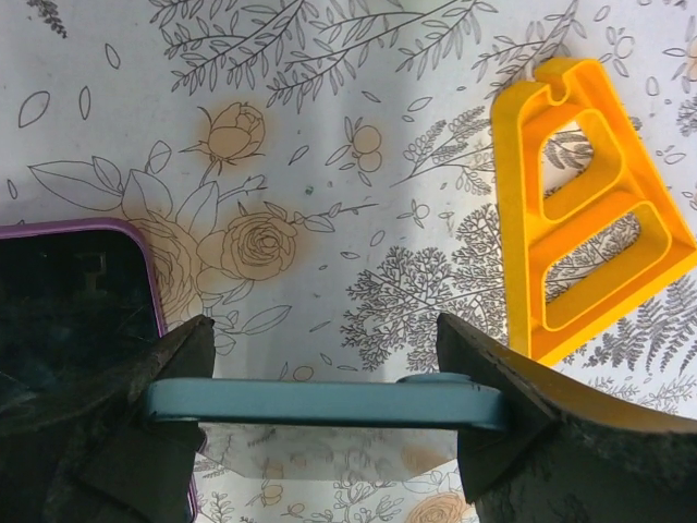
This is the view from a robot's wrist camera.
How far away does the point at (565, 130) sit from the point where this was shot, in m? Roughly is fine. about 0.19 m
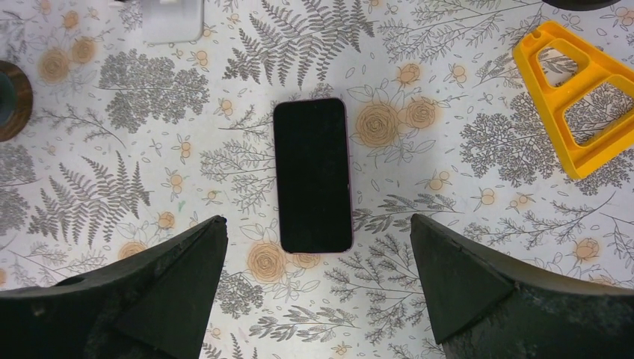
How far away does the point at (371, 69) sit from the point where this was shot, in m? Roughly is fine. about 0.31 m
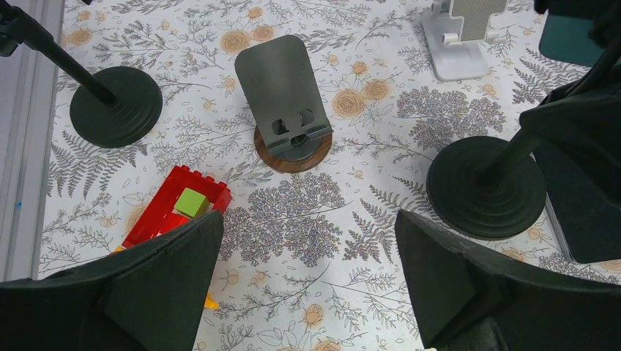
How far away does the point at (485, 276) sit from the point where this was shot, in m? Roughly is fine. about 0.07 m
